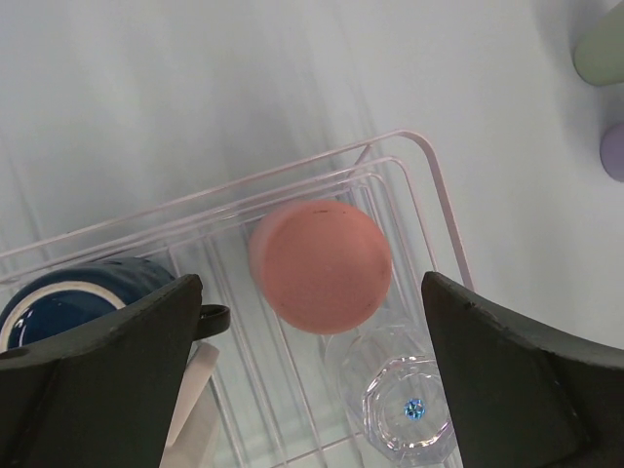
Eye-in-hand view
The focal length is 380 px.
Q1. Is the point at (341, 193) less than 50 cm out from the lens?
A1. yep

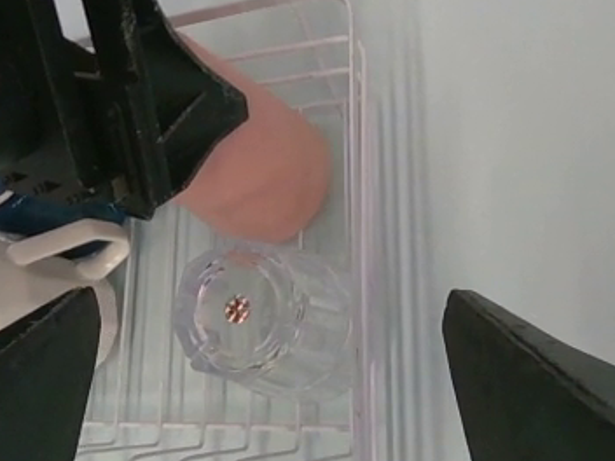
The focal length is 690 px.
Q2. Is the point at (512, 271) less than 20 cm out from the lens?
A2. nope

